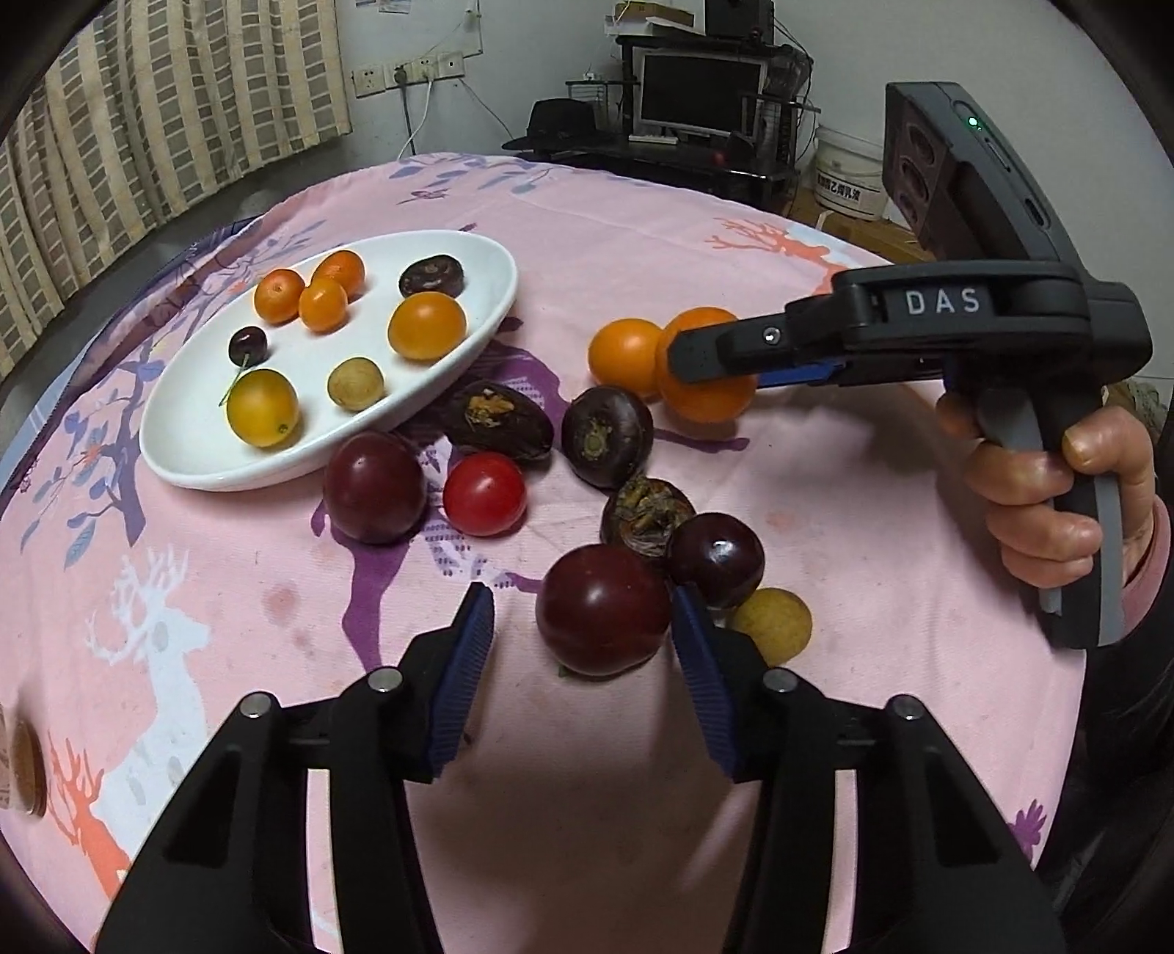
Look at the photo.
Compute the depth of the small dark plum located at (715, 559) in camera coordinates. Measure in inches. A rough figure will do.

about 5 inches

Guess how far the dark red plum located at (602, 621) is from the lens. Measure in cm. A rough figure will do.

about 11 centimeters

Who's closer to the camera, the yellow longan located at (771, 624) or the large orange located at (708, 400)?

the yellow longan

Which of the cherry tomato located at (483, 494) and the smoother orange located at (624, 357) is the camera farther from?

the smoother orange

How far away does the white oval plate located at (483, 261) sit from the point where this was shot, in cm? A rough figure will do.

about 27 centimeters

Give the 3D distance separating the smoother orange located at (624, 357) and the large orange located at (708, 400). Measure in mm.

about 45 millimeters

